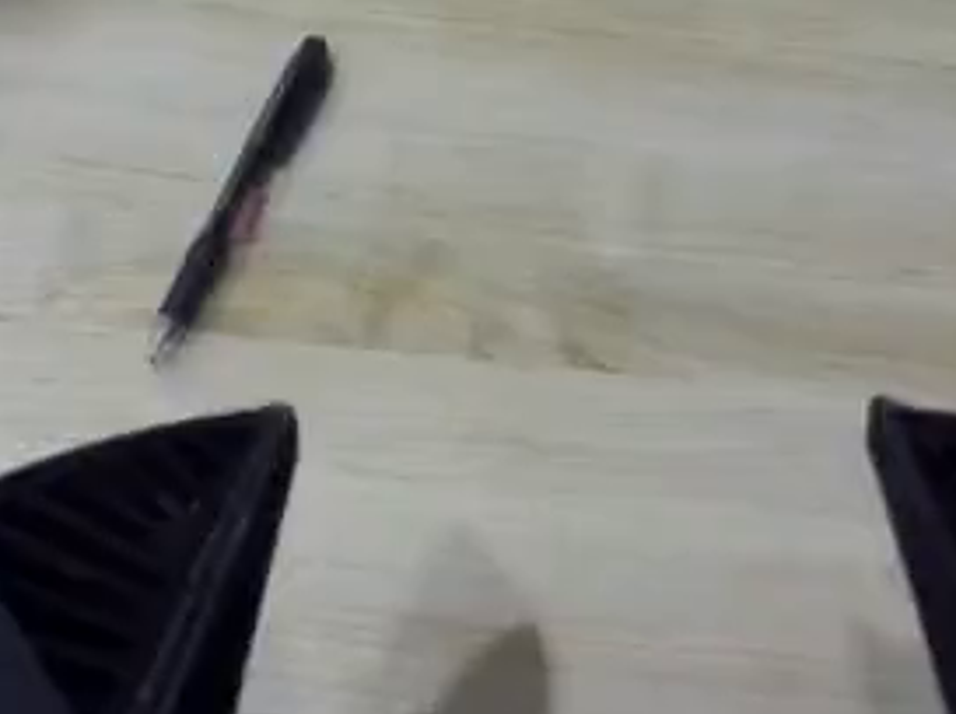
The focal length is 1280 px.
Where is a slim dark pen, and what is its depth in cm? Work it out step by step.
Location: (288, 113)
Edges: (153, 362), (326, 46)
Apparent span = √((326 - 153)² + (362 - 46)²) = 360 px
Real span ≈ 13.9 cm
Distance from the camera = focal length × real span / apparent span = 1280 × 13.9 / 360 = 49.4 cm
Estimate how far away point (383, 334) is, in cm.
45.5
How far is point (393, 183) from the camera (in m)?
0.48
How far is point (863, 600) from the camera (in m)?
0.42
